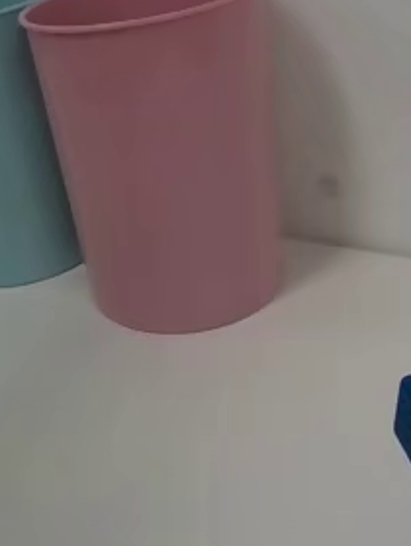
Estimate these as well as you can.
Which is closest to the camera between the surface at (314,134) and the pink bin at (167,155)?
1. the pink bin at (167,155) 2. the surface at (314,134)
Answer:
1
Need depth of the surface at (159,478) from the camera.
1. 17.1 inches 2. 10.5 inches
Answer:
1
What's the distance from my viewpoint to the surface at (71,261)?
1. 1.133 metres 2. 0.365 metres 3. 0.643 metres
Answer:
3
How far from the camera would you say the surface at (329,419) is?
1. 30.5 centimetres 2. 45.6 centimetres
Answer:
2
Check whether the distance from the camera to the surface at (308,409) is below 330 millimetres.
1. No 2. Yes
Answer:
1
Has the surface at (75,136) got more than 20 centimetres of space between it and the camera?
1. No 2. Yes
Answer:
2
